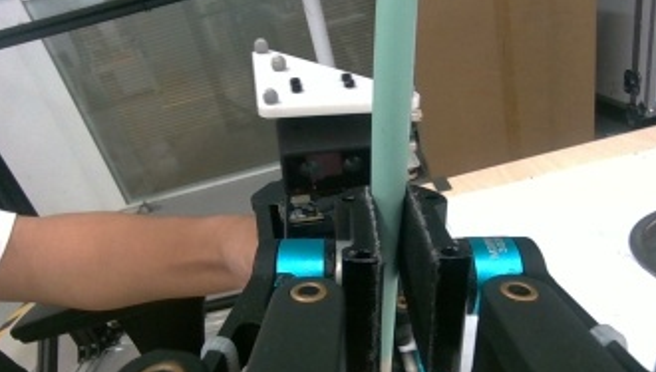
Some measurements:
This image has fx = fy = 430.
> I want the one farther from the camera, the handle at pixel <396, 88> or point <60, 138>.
point <60, 138>
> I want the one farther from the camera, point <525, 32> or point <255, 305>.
point <525, 32>
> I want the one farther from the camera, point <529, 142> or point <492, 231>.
point <529, 142>
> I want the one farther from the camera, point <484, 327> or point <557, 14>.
point <557, 14>
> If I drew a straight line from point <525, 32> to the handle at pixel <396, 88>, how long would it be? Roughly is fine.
The distance is about 178 centimeters.
